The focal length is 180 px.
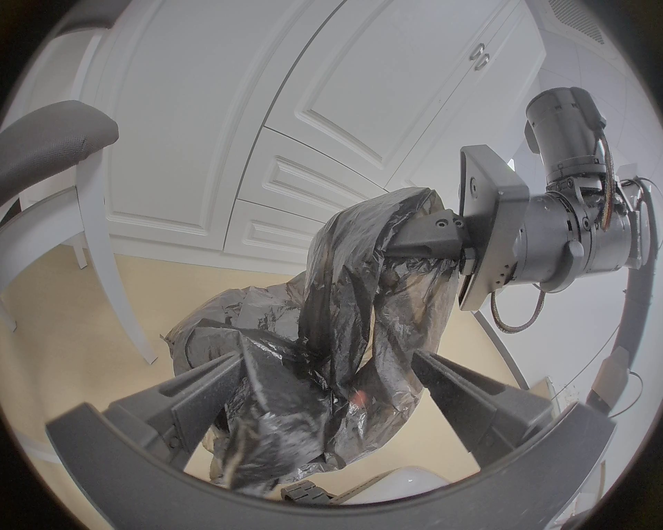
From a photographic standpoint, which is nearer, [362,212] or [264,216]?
[362,212]

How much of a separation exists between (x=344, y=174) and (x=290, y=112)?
8.50 inches

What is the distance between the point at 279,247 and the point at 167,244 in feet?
1.132

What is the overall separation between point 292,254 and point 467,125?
0.798 metres

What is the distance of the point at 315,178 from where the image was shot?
441 mm

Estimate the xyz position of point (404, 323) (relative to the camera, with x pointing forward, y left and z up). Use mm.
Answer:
(103, -45, -35)

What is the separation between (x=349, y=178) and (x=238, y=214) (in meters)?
0.322

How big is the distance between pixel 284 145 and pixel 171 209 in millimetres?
321

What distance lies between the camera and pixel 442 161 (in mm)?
530

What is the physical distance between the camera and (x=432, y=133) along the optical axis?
1.427 feet

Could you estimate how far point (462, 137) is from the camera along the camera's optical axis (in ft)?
1.531

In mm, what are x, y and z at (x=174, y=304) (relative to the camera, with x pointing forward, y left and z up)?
(374, 415, -100)

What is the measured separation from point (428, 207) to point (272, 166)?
394 millimetres

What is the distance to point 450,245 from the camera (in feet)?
0.289

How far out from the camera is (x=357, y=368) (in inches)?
4.30

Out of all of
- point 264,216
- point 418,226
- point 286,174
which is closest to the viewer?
point 418,226

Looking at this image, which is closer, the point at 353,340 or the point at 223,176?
the point at 353,340

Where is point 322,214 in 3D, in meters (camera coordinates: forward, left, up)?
(0.535, 0.026, 0.160)

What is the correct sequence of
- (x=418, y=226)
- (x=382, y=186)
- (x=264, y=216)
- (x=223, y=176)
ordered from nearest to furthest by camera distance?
(x=418, y=226) → (x=223, y=176) → (x=264, y=216) → (x=382, y=186)

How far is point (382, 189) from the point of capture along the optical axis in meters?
0.541

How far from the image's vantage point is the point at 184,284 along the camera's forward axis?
1.405 ft

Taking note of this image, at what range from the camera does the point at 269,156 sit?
0.356m

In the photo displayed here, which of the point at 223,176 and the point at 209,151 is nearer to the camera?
the point at 209,151
